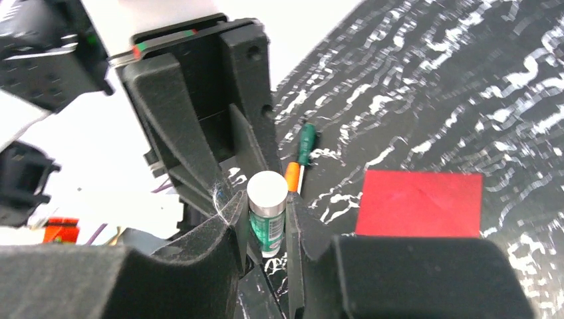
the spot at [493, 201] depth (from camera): 370 millimetres
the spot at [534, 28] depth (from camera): 426 millimetres
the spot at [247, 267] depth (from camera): 547 millimetres
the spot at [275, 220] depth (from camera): 144 millimetres
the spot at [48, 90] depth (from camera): 214 millimetres
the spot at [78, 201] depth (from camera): 396 millimetres
